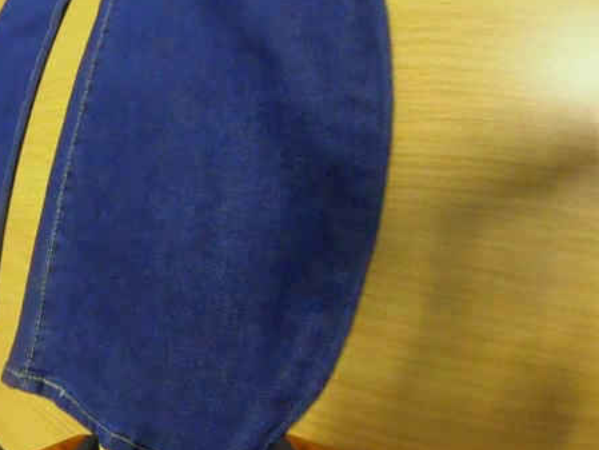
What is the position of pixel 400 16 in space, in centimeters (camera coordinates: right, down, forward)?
(4.2, -8.5, 13.7)

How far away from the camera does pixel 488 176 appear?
0.120 m

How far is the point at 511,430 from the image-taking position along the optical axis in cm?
10.5

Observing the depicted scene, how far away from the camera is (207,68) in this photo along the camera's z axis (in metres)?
0.173

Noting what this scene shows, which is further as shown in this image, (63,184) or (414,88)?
(63,184)

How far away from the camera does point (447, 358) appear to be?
119 millimetres

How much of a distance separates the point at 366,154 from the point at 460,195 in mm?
34

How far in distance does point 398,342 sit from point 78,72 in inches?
10.05

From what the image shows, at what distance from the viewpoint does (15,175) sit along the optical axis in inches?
10.39

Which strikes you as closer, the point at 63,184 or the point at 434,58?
the point at 434,58

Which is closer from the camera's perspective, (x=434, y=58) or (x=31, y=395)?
(x=434, y=58)

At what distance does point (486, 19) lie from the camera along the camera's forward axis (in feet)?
0.403

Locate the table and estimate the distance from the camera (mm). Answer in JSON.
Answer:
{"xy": [542, 227], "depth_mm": 111}

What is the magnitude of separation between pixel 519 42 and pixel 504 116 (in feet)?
0.107

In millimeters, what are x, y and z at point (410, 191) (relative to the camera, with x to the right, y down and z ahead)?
(35, -12, 131)

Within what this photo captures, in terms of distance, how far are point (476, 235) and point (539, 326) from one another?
36mm

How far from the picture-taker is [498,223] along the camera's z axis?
0.118 metres

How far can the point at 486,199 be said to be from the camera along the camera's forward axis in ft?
0.394
